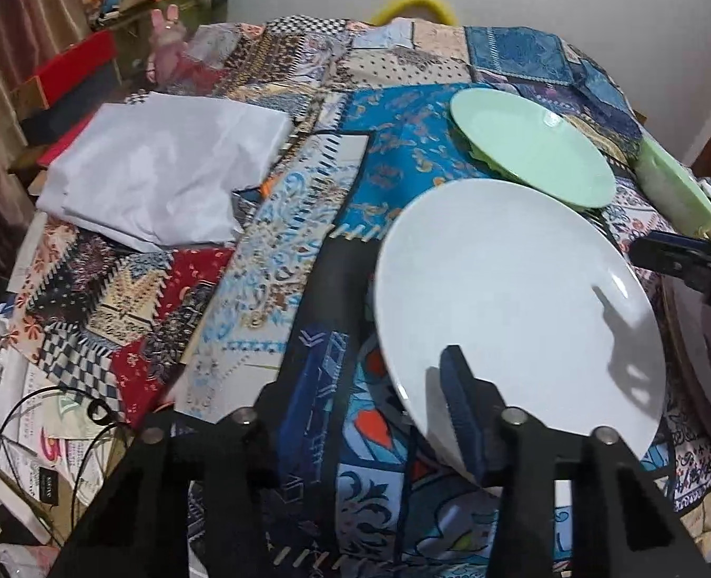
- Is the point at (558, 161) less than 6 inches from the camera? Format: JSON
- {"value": false}
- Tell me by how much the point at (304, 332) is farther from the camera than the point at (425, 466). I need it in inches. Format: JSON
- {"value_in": 1.7}
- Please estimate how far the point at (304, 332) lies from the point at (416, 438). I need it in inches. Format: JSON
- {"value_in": 3.0}
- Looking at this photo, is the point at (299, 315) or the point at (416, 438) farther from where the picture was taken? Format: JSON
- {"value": "point at (299, 315)"}
